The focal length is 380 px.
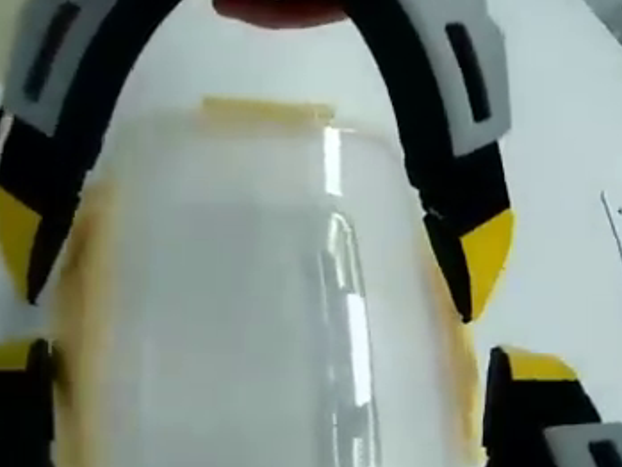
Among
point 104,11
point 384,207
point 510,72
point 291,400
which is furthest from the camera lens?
point 510,72

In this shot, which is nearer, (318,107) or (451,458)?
(451,458)

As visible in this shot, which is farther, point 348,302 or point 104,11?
point 348,302

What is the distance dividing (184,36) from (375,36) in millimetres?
256

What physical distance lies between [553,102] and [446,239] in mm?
412

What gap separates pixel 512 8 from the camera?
50.0 centimetres

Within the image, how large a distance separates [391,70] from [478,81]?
0.96 inches

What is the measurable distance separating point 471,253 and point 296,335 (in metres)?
0.118

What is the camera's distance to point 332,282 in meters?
0.219

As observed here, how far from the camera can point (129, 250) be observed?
19.6cm

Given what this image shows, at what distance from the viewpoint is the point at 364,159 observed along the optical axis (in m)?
0.263

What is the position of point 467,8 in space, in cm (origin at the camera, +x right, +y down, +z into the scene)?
(4.1, -5.3, 7.4)

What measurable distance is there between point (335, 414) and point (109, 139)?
0.222m

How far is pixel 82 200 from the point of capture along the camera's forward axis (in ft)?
0.653

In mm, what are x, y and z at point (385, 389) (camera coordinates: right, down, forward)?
(44, 89, 198)

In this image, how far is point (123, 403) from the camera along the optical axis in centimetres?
16.1

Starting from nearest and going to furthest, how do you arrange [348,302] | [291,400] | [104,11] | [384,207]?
[104,11], [291,400], [348,302], [384,207]

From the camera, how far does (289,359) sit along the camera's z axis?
0.636 feet

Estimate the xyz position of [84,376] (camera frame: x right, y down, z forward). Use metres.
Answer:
(-0.114, 0.080, 0.160)

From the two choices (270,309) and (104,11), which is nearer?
(104,11)

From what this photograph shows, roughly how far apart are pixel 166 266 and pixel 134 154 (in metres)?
0.082

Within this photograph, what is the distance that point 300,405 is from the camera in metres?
0.185

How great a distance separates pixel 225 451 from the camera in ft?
0.541
